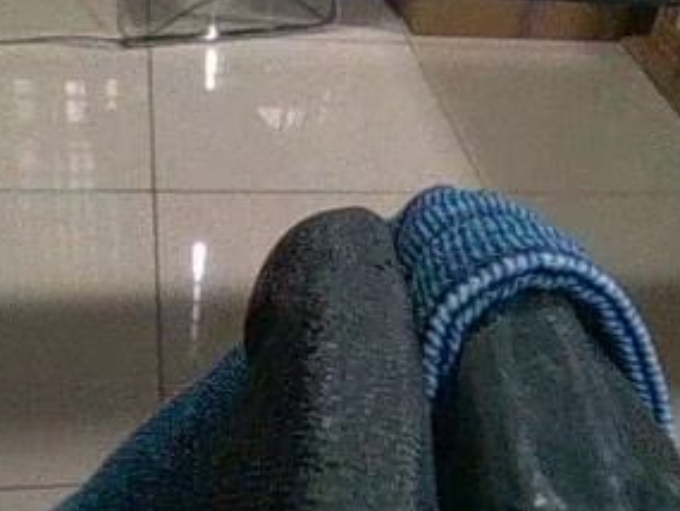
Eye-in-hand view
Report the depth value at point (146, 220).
Maybe 1362 millimetres.
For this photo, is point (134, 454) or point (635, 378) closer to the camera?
Looks like point (635, 378).
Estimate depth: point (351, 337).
Looks like 68 millimetres.
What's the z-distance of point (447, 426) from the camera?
Point (447, 426) sits about 68 millimetres away.
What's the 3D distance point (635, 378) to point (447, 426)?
Approximately 16 millimetres.
